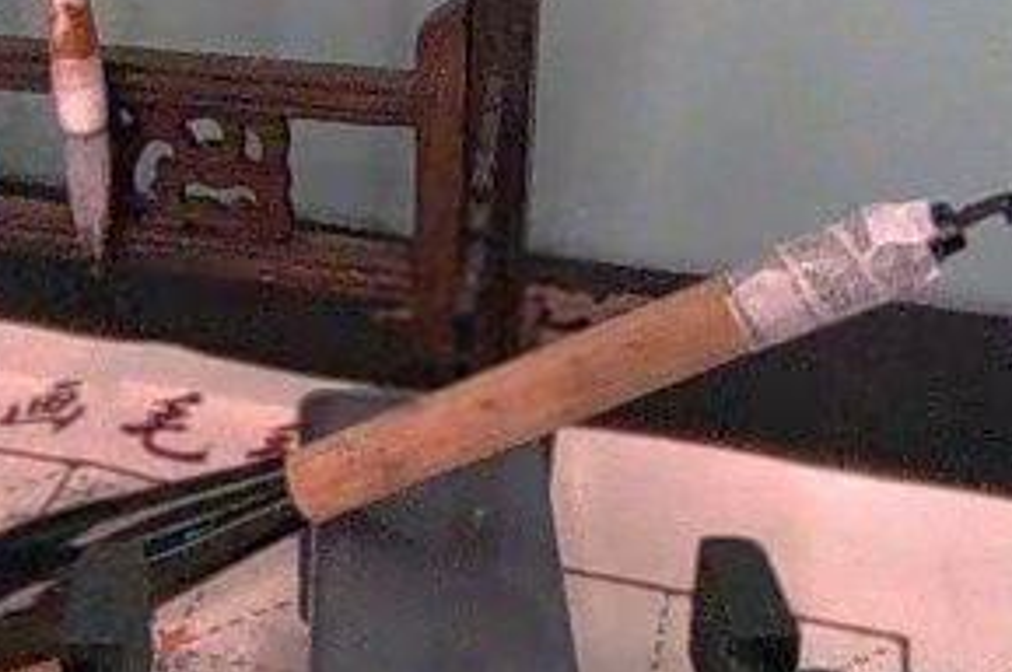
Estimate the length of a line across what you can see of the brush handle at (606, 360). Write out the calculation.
Actual span ≈ 11.5 cm
Endpoints: (289, 482), (943, 231)
Span in the image = √((943 − 289)² + (482 − 231)²) = 701 px
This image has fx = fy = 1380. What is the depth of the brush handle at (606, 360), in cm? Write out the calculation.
Depth = focal length × actual span / span in the image = 1380 × 11.5 / 701 = 22.6 cm
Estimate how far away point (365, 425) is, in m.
0.243
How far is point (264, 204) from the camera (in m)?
0.338
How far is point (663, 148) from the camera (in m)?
0.430
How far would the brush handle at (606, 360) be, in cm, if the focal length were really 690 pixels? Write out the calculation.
Depth = focal length × actual span / span in the image = 690 × 11.5 / 701 = 11.3 cm
